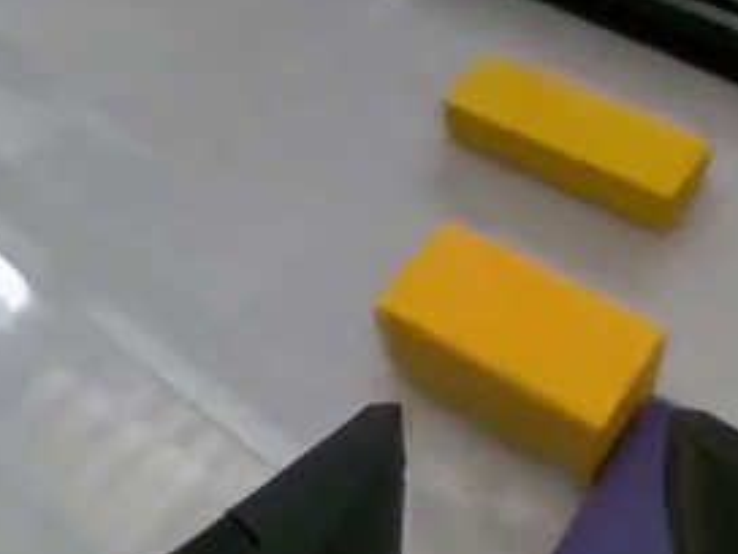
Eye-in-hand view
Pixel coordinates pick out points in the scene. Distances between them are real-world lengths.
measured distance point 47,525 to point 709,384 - 6.6 inches
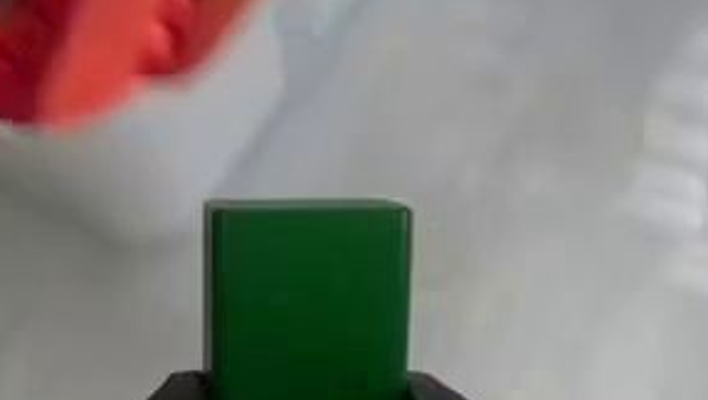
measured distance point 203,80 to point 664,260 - 5.4 inches
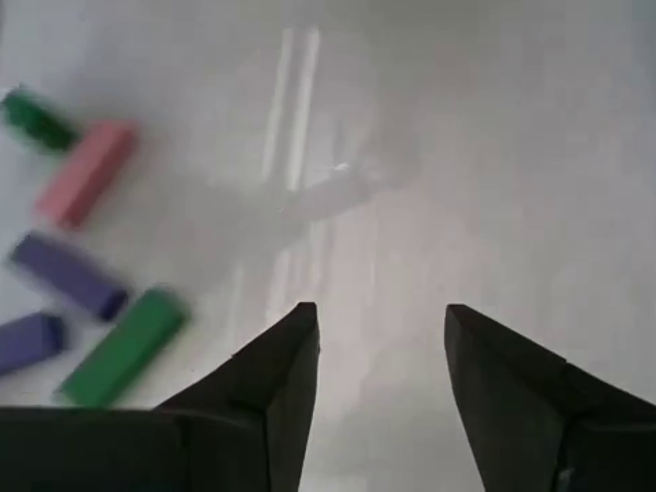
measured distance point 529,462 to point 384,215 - 7.8 inches
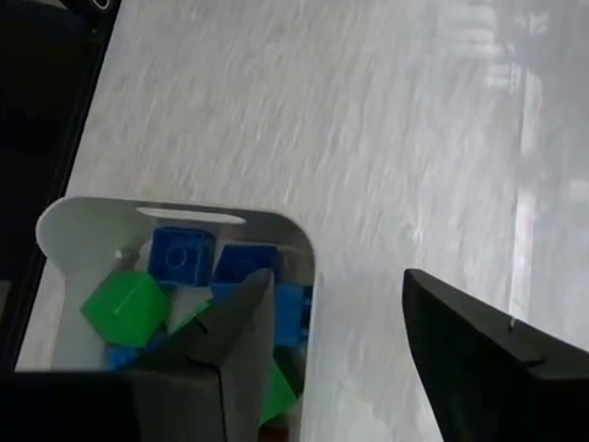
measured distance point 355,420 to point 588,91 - 9.5 inches
